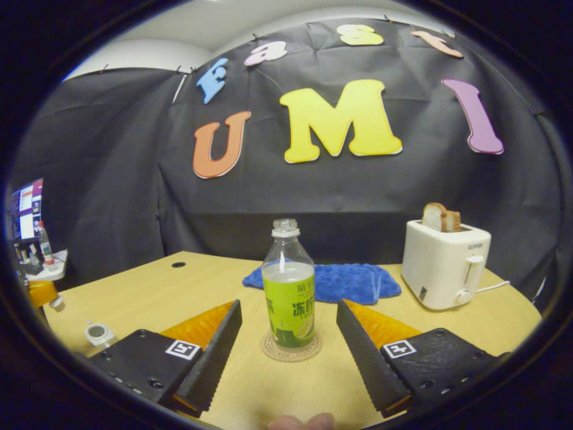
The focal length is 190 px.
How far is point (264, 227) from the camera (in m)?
0.64
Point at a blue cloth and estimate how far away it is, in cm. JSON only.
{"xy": [359, 282], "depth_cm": 40.0}
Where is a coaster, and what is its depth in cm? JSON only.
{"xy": [285, 354], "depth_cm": 21.5}
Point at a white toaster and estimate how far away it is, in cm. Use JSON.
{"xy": [444, 255], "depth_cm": 23.5}
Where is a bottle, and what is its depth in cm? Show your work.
Pixel: (287, 264)
Edge pixels: (263, 283), (314, 283)
Span in the image = 314 - 263 = 51 px
Real span ≈ 5.7 cm
Distance = focal length · real span / span in the image = 190 · 5.7 / 51 = 21.2 cm
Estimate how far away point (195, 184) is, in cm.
76.4
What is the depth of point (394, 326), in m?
0.09
